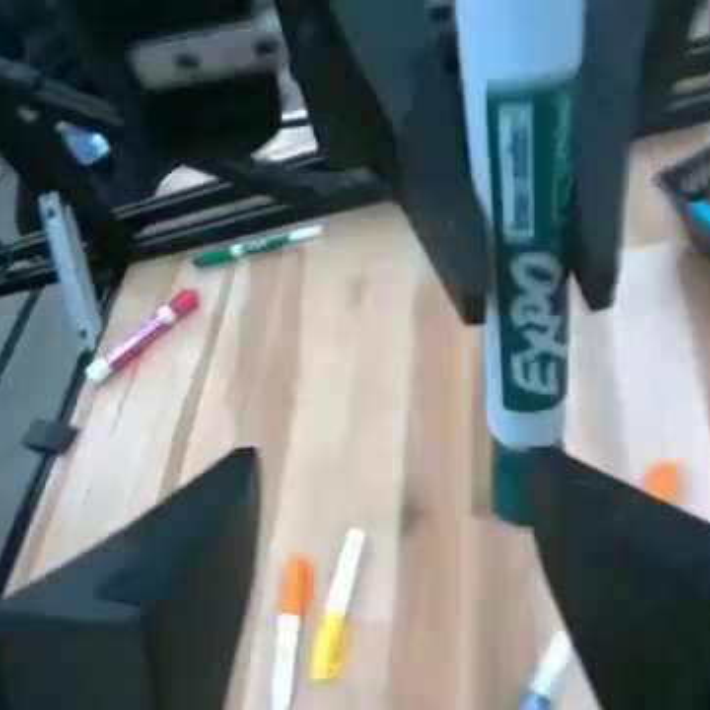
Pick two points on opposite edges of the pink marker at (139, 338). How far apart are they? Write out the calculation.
True span: about 12.4 cm
Edge pixels: (89, 380), (196, 292)
Span in the image = sqrt((196 - 89)^2 + (380 - 292)^2) = 139 px
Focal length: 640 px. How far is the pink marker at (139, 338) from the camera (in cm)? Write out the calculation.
Distance from the camera = focal length * true span / span in the image = 640 * 12.4 / 139 = 57.1 cm
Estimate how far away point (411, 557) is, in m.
0.37
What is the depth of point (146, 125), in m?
0.17
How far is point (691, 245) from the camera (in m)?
0.41
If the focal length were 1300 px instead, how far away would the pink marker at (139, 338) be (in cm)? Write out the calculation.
Distance from the camera = focal length * true span / span in the image = 1300 * 12.4 / 139 = 116.0 cm
